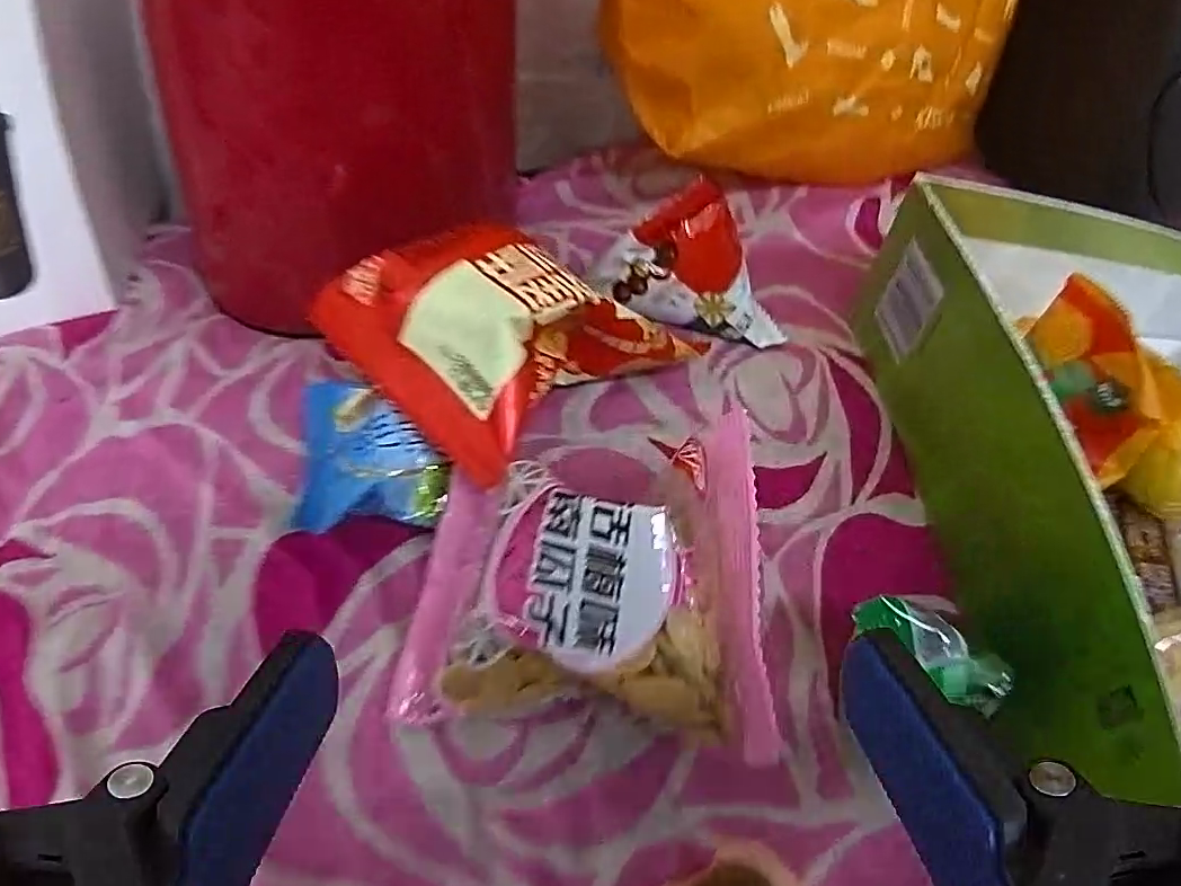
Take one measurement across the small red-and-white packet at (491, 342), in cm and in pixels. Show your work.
Real size ≈ 5.6 cm
Edge pixels: (413, 422), (565, 268)
Apparent size = √((565 - 413)² + (422 - 268)²) = 216 px
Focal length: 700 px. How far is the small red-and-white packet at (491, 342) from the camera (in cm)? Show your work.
Depth = focal length × real size / apparent size = 700 × 5.6 / 216 = 18.1 cm
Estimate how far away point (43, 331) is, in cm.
21.3
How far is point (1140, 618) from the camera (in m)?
0.12
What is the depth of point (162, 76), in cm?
17.3
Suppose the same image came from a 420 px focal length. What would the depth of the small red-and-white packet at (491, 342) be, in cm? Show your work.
Depth = focal length × real size / apparent size = 420 × 5.6 / 216 = 10.9 cm
